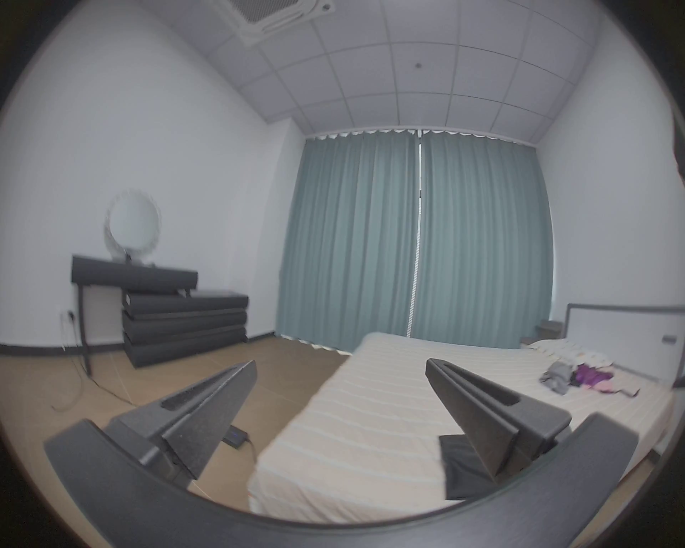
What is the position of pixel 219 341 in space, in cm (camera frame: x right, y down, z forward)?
(-119.3, 65.3, 155.5)

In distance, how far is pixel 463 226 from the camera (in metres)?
1.722

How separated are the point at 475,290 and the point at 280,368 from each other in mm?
2045

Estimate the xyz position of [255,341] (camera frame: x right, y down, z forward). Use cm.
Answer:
(-102.1, 79.3, 200.1)

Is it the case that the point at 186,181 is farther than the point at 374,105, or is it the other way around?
the point at 374,105

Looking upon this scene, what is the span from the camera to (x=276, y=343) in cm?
208.7

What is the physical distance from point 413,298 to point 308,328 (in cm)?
127.9

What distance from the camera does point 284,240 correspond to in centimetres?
236.4

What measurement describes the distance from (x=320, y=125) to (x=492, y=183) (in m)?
2.348

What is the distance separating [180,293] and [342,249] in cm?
170.1

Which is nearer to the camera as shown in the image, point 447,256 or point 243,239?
point 447,256

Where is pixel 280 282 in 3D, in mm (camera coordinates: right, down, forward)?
(-799, 107, 2359)

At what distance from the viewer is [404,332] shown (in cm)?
183.5

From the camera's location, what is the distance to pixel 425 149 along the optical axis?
188.8 centimetres

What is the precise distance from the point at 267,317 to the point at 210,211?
140.4cm

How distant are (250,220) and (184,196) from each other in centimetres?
78.4

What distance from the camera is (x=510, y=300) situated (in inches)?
60.11

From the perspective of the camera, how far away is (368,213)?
6.772 feet

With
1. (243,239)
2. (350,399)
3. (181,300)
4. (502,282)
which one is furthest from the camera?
(243,239)

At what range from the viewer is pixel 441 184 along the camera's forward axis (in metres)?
1.815

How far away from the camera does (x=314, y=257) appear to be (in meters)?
2.238

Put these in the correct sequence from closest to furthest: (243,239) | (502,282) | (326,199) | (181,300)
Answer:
1. (181,300)
2. (502,282)
3. (243,239)
4. (326,199)

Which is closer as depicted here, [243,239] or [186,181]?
[186,181]
